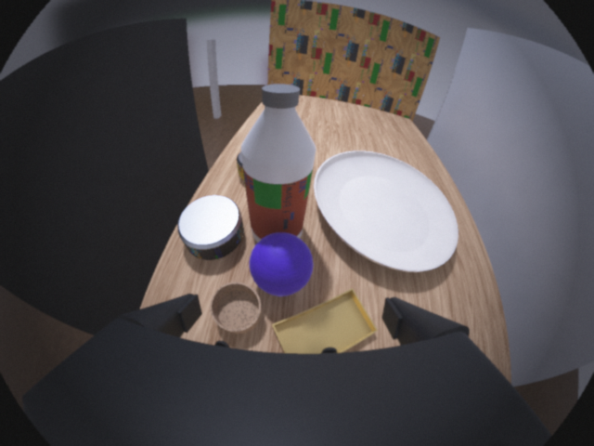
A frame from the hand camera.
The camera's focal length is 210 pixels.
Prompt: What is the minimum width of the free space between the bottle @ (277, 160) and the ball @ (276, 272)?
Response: 0.2 in

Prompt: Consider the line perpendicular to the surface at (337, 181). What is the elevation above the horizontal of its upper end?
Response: 69 degrees

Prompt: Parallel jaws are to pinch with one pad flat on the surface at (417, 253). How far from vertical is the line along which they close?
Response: 19 degrees

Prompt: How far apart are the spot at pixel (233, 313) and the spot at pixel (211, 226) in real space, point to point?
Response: 4.1 in

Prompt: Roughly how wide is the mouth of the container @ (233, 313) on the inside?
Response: 1.9 in

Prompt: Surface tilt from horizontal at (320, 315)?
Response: 0 degrees

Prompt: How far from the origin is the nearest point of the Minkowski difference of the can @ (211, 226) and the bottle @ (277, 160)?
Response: 0.4 in

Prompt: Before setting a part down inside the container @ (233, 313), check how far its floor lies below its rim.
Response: 0.8 in

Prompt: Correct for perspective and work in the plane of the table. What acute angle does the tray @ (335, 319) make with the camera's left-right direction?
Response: 25 degrees

